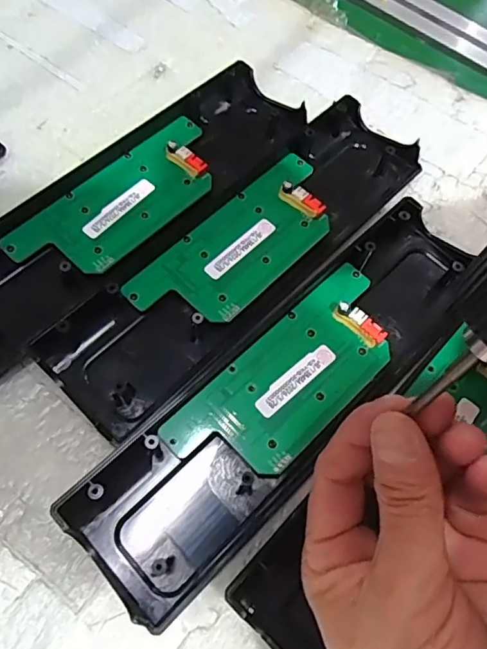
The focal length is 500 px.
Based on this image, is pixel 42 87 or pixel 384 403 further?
pixel 42 87

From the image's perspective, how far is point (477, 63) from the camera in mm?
383

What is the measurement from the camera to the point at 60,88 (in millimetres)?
337

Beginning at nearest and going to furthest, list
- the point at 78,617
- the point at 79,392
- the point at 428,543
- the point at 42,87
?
the point at 428,543 → the point at 78,617 → the point at 79,392 → the point at 42,87

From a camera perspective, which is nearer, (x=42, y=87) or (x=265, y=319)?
(x=265, y=319)

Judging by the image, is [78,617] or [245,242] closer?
[78,617]

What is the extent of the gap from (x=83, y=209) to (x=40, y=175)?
0.157 feet

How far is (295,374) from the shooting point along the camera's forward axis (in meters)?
0.252

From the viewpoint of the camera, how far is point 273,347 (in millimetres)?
258

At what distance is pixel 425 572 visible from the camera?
0.457 feet

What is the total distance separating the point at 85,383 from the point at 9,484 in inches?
2.23

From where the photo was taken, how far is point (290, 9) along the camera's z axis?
0.385 metres

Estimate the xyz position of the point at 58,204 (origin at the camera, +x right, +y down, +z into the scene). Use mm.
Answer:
(-105, -69, 285)

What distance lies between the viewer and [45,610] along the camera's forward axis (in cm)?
21.4

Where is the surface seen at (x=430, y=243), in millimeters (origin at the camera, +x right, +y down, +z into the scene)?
(110, -47, 294)

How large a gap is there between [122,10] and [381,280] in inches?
10.97

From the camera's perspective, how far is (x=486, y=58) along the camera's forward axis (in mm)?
384

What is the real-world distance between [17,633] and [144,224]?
20.5 cm

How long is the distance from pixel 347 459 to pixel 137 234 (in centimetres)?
17.6

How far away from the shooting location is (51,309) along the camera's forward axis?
0.263 metres

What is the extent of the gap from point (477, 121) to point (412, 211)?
111 mm

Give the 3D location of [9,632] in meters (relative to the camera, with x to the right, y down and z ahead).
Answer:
(-0.098, 0.130, 0.210)

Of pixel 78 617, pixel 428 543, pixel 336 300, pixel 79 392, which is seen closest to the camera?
pixel 428 543
